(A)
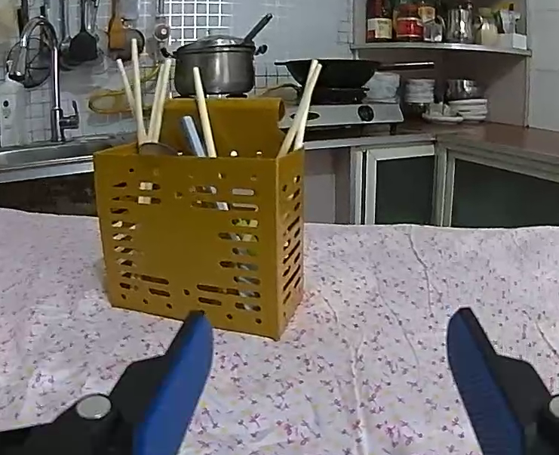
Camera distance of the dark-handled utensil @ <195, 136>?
37.2 cm
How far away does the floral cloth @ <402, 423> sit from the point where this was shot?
23.4 cm
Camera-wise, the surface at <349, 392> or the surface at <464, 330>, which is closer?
The surface at <464, 330>
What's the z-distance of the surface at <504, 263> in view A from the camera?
42.6 cm
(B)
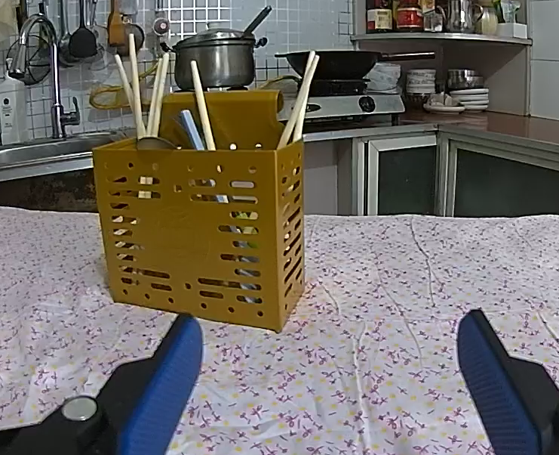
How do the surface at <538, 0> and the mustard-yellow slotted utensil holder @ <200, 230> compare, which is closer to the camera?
The mustard-yellow slotted utensil holder @ <200, 230>
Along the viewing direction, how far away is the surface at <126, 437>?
7.3 cm
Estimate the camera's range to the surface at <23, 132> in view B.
136.3 cm
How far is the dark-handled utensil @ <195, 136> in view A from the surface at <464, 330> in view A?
30.8 cm
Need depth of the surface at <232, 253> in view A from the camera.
32.5 cm
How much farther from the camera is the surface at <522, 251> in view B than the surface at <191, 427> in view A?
18.4 cm
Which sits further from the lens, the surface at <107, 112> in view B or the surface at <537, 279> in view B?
The surface at <107, 112> in view B
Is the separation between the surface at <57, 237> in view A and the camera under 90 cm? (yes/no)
Yes
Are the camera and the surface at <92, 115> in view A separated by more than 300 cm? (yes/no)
No
